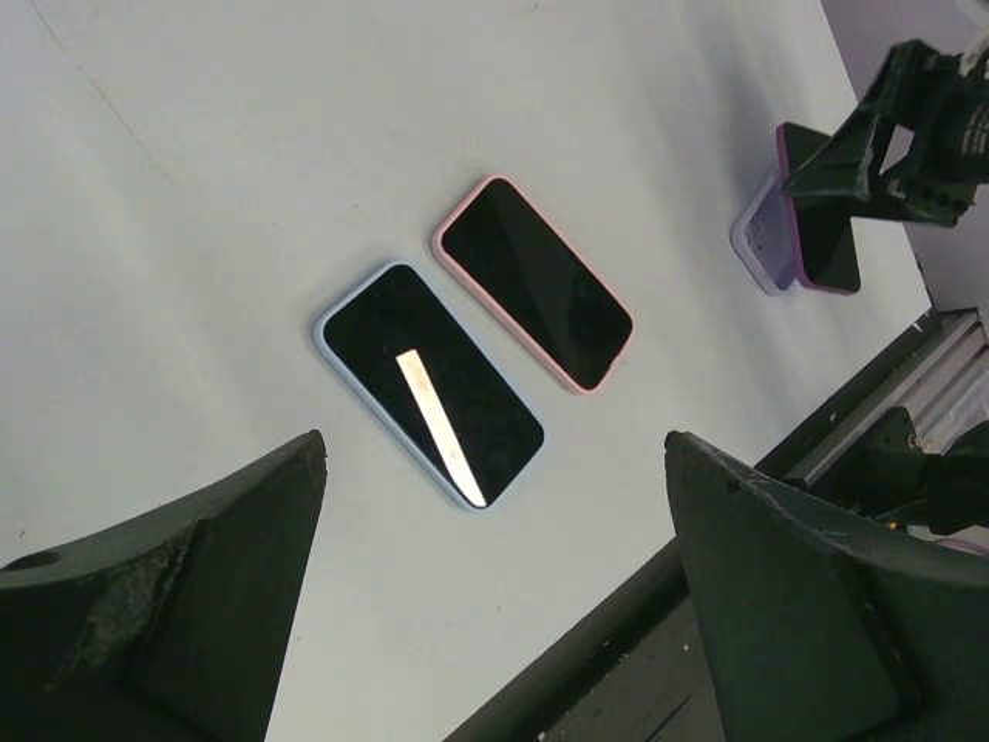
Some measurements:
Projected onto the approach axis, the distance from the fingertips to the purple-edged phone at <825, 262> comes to 29.6 centimeters.
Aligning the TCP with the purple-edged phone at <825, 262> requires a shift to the right.
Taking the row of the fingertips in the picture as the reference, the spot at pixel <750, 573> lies below it.
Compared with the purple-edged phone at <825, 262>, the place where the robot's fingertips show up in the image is lower.
